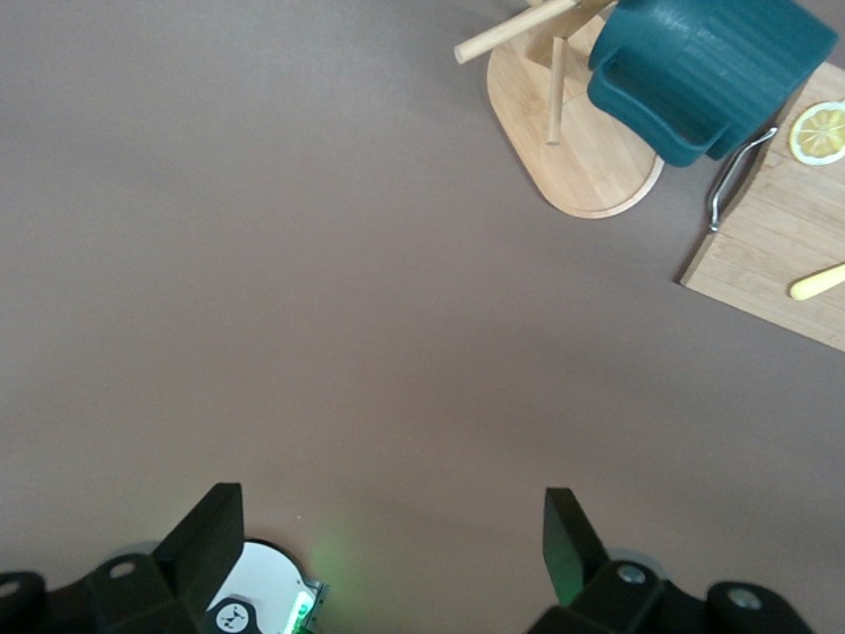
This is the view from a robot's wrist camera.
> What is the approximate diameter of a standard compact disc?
A standard compact disc is approximately 12 centimetres in diameter.
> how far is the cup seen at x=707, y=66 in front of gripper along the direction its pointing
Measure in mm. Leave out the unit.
111
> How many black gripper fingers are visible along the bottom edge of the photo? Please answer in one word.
Two
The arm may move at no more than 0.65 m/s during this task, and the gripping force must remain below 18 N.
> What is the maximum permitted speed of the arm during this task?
0.65 m/s
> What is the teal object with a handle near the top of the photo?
The teal object is a mug.
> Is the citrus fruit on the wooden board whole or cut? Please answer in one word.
Cut
